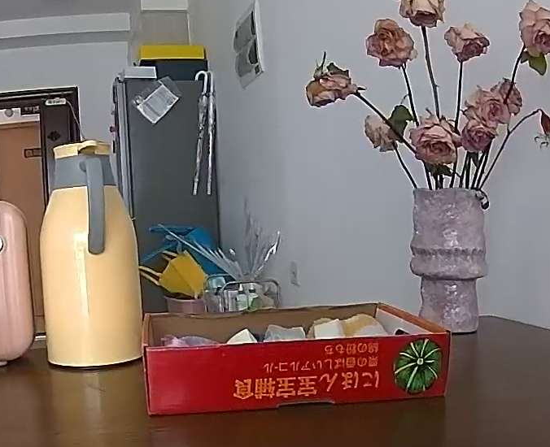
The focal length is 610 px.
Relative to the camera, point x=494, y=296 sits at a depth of 122 centimeters.
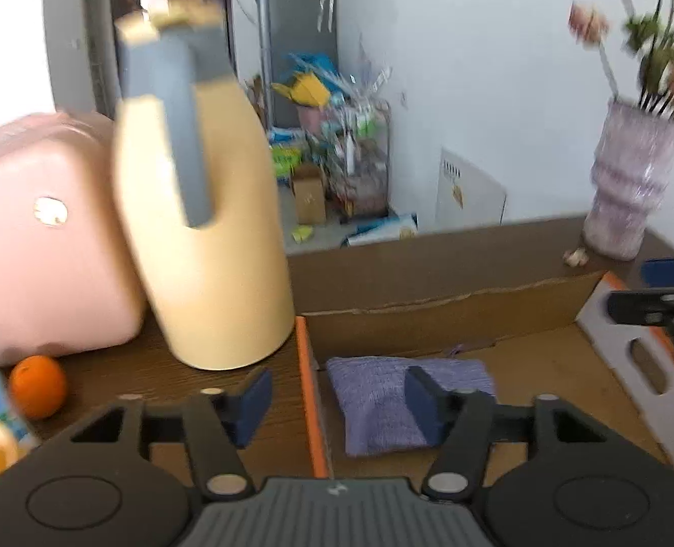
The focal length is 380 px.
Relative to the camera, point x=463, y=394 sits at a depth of 10 centimeters.
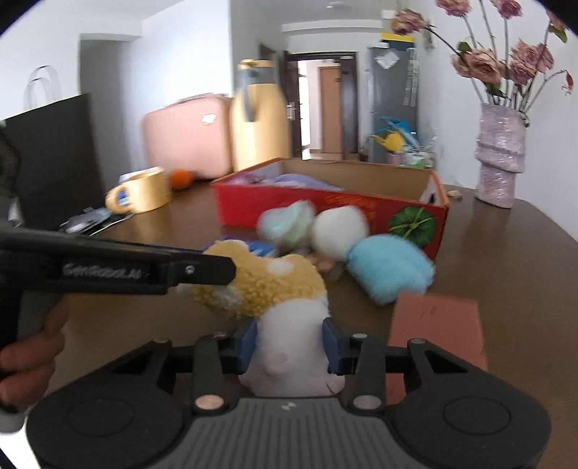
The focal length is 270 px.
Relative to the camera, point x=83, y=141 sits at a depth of 47 centimeters.
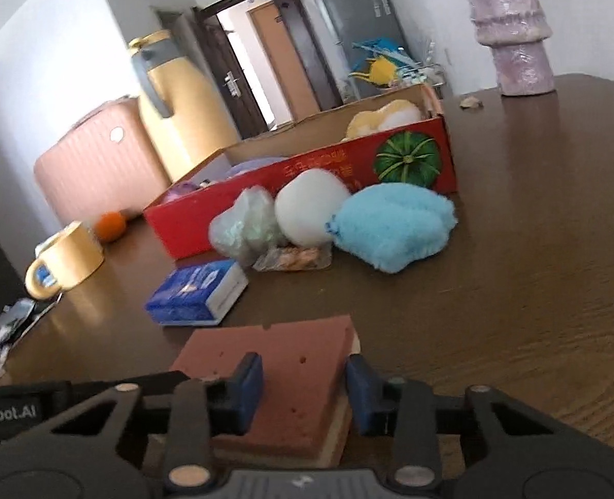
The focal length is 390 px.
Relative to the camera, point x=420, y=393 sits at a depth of 9 centimeters.
